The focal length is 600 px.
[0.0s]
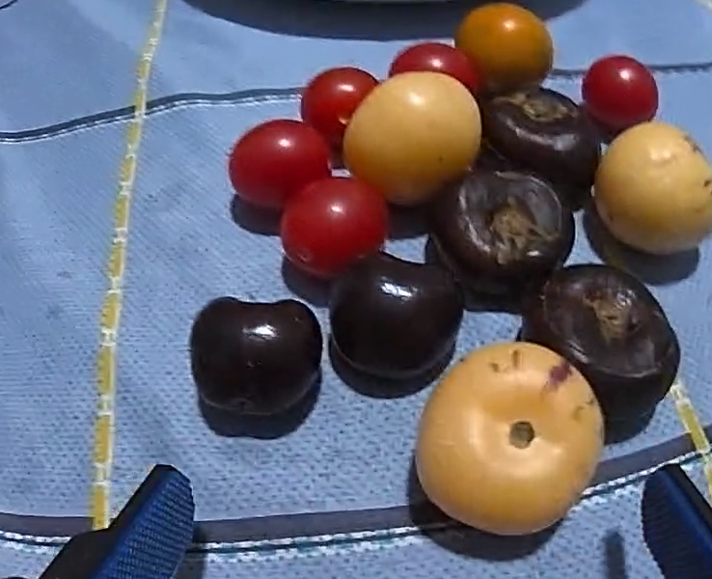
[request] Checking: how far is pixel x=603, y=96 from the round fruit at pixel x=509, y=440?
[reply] 0.147 meters
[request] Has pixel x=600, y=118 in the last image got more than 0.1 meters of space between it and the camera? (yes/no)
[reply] Yes.
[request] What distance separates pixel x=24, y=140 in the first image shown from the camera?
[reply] About 0.224 meters.
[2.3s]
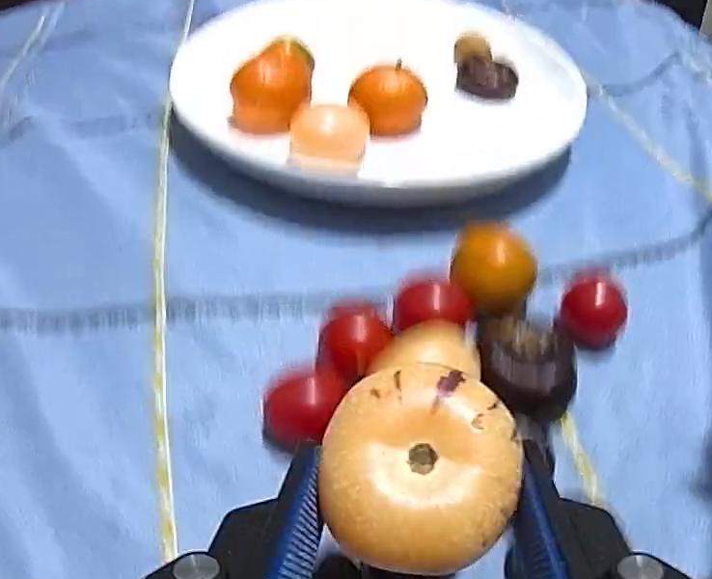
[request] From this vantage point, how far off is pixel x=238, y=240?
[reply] The depth is 0.284 meters.
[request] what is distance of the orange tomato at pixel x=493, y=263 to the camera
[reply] I'd say 0.240 meters.
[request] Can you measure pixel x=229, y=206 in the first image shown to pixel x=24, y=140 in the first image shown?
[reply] The distance is about 0.115 meters.
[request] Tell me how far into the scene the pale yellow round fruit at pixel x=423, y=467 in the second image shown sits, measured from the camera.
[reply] It's about 0.102 meters away.
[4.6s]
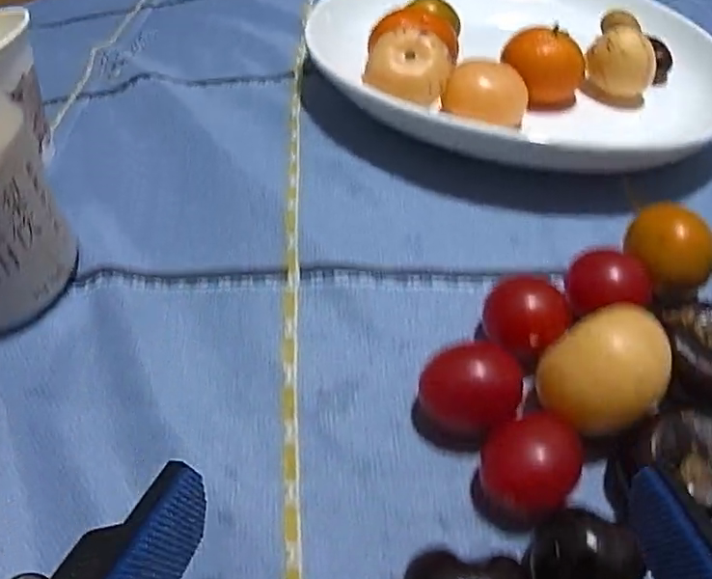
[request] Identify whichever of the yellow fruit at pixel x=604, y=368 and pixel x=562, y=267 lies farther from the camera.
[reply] Farther: pixel x=562, y=267
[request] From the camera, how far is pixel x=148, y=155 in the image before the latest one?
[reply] Looks like 0.331 meters.
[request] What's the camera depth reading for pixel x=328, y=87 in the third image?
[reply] Approximately 0.327 meters.
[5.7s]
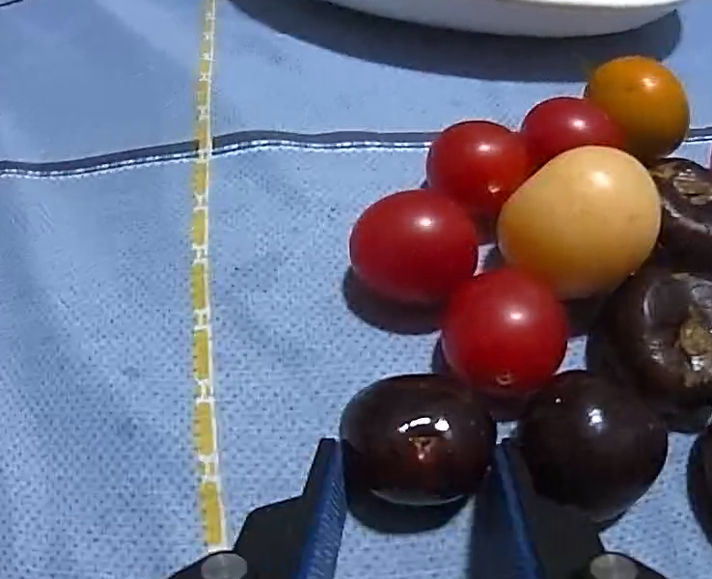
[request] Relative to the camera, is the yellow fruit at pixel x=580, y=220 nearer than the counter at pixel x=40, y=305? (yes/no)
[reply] Yes.
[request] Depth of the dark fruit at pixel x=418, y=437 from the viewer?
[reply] 0.111 meters or so.
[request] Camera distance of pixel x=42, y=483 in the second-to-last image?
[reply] That's 0.175 meters.
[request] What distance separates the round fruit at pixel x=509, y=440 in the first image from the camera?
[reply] It's 0.112 meters away.
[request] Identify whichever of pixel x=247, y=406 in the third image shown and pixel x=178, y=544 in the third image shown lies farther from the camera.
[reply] The farther one is pixel x=247, y=406 in the third image shown.
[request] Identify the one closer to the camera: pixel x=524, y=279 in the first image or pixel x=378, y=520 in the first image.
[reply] That's pixel x=378, y=520 in the first image.
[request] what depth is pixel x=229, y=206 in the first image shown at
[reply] About 0.192 meters from the camera.
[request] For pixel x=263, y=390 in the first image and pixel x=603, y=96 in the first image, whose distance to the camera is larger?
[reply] It's pixel x=603, y=96 in the first image.
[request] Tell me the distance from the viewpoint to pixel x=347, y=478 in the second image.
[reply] I'd estimate 0.102 meters.
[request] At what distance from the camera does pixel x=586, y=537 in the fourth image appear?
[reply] About 0.082 meters from the camera.
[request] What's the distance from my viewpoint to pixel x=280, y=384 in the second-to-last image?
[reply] Pixel x=280, y=384 in the second-to-last image sits about 0.198 meters away.
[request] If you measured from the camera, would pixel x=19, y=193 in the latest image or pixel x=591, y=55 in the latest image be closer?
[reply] Pretty sure it's pixel x=19, y=193 in the latest image.
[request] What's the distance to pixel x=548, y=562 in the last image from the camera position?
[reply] 0.076 meters or so.
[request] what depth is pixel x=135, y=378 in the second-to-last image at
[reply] Estimated at 0.202 meters.
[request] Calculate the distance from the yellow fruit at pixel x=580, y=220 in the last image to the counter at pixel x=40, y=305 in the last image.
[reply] My estimate is 0.146 meters.
